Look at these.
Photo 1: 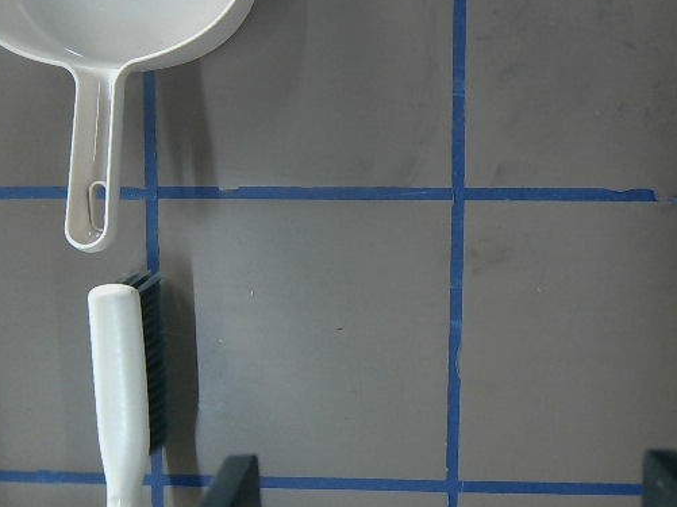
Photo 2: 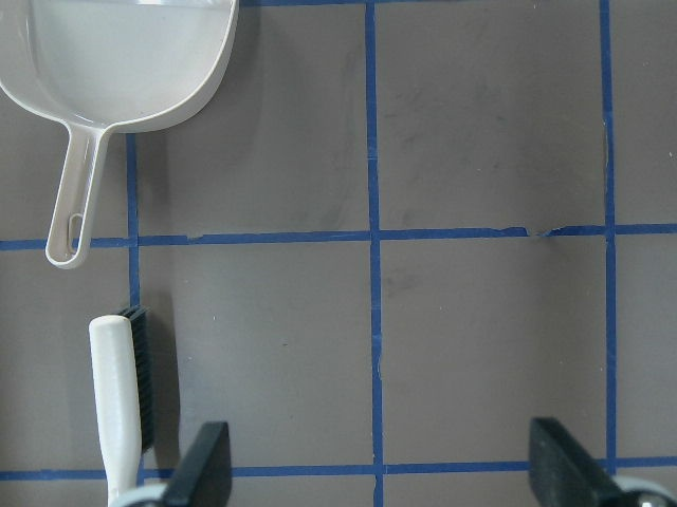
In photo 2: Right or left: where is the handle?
Left
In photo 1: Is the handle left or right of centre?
Left
